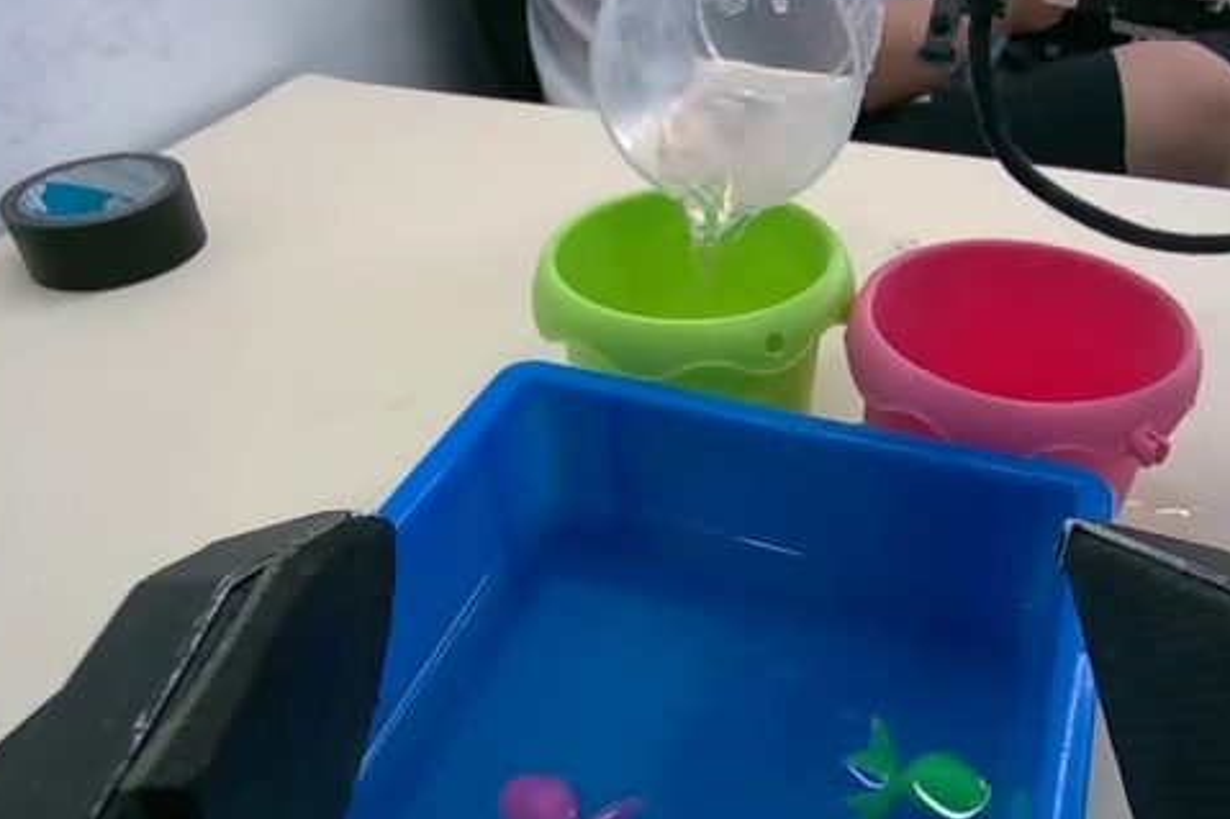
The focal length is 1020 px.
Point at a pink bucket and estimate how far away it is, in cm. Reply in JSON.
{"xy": [992, 345], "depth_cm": 38.8}
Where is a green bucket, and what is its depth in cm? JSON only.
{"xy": [597, 268], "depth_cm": 39.9}
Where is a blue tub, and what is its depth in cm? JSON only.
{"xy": [666, 594], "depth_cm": 34.6}
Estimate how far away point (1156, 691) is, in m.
0.081
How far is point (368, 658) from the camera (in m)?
0.088
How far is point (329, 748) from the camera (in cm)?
7.7
